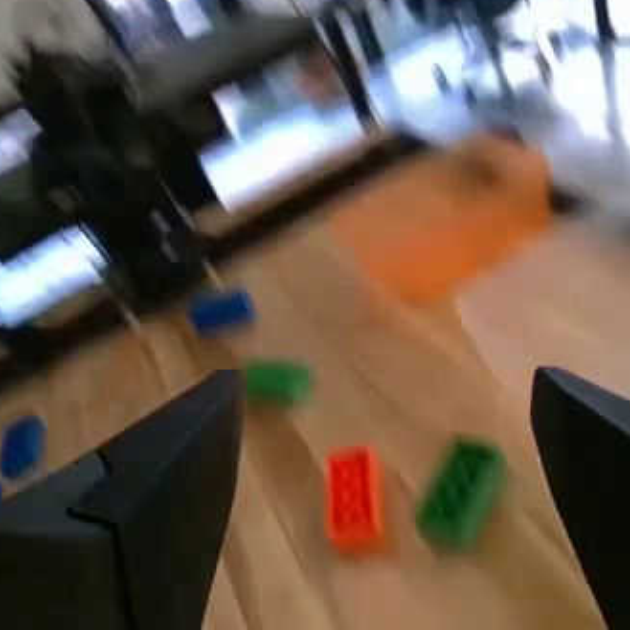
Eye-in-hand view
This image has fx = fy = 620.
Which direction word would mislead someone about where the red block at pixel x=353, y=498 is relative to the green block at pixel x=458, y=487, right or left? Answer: right
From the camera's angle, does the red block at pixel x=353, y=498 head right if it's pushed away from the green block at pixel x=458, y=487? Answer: no
